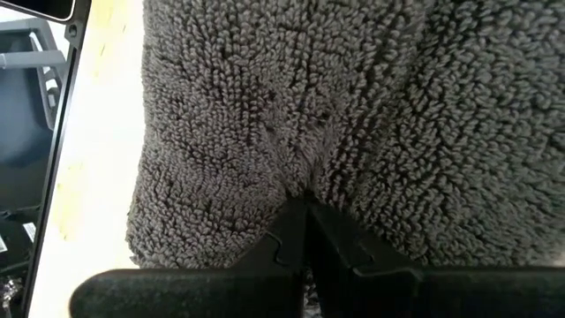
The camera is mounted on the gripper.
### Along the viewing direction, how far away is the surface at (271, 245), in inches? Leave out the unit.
2.6

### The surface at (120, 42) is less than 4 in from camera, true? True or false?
false

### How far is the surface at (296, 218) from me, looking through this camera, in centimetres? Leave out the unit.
8.1

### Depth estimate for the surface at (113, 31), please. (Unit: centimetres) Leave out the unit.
16.8

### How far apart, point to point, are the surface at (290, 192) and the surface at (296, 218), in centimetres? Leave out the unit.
2.1

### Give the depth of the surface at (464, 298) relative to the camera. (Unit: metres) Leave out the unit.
0.035

